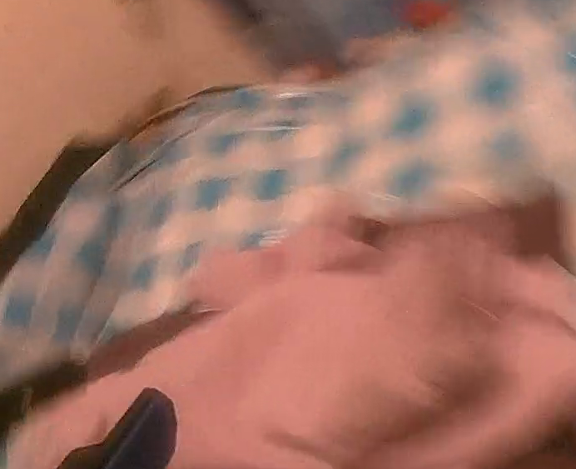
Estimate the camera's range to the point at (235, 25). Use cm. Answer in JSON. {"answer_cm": 101.4}
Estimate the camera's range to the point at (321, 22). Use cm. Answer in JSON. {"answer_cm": 87.1}
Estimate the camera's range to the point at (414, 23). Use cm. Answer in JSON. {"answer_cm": 85.0}
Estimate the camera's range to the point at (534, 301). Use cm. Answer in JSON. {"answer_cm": 25.4}
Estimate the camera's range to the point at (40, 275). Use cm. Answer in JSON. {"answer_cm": 70.4}
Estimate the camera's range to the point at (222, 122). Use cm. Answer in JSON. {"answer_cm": 83.6}
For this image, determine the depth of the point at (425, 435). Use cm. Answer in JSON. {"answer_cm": 23.0}
